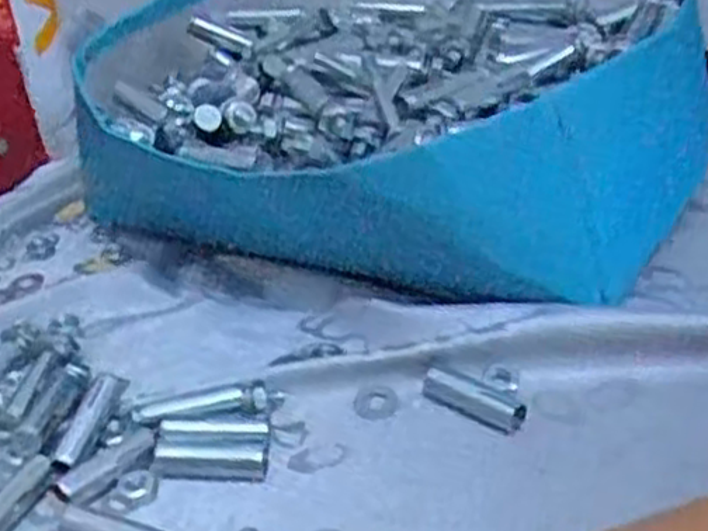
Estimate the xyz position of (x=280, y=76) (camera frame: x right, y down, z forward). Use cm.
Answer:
(-3.2, -8.3, 44.2)

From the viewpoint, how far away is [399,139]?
395 millimetres

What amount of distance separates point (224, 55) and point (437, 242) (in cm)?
17.0

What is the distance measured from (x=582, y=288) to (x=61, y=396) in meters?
0.220

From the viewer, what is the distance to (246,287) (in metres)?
0.460

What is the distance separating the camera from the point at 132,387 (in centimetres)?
39.9

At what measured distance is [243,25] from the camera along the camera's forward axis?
53.2cm

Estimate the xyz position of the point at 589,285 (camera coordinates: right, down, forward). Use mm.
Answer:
(101, 9, 435)

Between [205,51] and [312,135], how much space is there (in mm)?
148

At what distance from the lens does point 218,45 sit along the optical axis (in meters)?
0.526

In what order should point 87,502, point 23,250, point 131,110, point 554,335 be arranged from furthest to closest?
point 23,250
point 131,110
point 554,335
point 87,502

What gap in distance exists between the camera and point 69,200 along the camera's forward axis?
0.545 metres

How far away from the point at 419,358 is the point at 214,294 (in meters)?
0.119

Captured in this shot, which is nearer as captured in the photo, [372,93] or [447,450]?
[447,450]

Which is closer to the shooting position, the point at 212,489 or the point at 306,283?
the point at 212,489

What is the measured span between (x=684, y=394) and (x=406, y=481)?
111 mm

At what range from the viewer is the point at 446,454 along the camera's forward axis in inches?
13.97

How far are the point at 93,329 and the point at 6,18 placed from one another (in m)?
0.255

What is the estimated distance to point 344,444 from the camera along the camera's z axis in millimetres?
362

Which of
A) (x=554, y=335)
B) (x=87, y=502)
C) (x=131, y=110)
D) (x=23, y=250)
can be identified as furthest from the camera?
(x=23, y=250)

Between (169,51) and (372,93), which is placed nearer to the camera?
(372,93)

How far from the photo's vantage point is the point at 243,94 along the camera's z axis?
1.439 ft

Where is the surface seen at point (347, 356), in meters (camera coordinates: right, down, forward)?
(-0.003, 0.035, 0.392)
